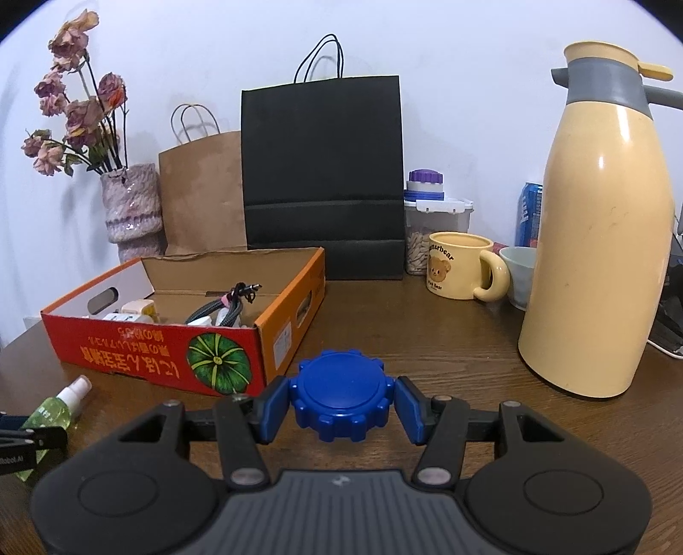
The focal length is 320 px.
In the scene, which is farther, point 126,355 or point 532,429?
point 126,355

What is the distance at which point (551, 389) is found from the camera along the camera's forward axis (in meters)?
0.236

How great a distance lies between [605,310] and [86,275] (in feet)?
3.568

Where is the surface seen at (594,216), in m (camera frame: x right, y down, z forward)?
(0.187, -0.068, 0.173)

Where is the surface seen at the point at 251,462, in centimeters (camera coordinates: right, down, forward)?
(-2.0, 3.4, 6.2)

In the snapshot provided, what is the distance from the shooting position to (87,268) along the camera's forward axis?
2.263 ft

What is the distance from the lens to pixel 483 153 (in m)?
0.508

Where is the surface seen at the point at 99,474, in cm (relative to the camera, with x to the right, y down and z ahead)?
(-5.1, 3.5, 4.5)

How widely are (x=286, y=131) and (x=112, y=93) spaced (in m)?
0.329

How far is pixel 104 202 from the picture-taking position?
1.576 ft

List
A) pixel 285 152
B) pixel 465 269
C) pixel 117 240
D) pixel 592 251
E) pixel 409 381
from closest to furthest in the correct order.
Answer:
pixel 409 381, pixel 592 251, pixel 465 269, pixel 285 152, pixel 117 240

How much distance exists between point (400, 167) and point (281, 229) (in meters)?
0.209

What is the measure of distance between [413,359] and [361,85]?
394 millimetres

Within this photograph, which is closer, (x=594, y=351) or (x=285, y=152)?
(x=594, y=351)

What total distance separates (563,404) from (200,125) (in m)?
0.732

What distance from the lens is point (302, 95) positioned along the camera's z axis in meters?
0.405

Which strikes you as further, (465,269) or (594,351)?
(465,269)

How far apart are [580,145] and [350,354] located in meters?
0.236

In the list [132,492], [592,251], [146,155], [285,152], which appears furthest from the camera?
[146,155]

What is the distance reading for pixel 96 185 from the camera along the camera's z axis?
590mm

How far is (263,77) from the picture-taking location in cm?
47.8

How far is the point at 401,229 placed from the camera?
0.469 meters

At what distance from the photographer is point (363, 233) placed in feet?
1.571
